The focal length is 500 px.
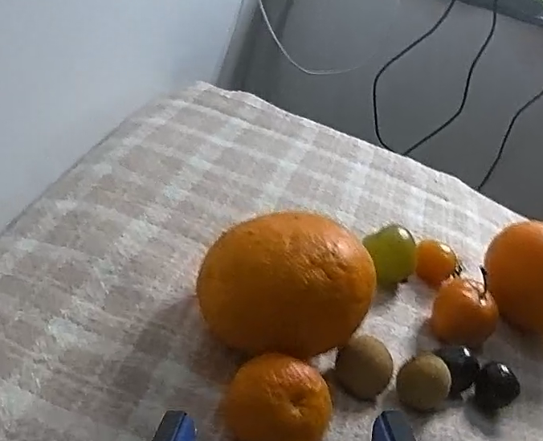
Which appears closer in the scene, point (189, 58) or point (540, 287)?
point (540, 287)

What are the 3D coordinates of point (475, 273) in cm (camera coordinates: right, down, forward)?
(14.8, 3.5, 33.6)

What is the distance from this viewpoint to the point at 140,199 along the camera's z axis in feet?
0.988

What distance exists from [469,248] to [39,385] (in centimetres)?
30.8

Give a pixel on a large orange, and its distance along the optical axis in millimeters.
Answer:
(285, 283), 195 millimeters

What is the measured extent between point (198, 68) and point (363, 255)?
364 millimetres

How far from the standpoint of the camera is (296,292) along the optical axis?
195 millimetres

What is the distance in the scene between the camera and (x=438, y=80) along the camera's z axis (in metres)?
0.630

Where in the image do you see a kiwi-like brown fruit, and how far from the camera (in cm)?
(363, 365), 22.0 cm

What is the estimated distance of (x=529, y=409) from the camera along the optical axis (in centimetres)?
24.6

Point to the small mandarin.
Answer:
(276, 405)

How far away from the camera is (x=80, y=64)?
295 millimetres

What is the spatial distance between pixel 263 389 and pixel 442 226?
244mm

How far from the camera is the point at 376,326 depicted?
268mm

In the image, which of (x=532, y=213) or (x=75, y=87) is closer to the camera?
(x=75, y=87)

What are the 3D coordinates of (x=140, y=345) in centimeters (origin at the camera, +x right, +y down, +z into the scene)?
(-6.1, 5.6, 21.7)

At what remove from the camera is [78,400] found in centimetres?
18.6

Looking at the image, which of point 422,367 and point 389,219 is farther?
point 389,219

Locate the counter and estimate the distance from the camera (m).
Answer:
(37, 324), 0.210 m

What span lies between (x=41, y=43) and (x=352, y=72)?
0.497 meters

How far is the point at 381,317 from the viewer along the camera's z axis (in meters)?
0.275
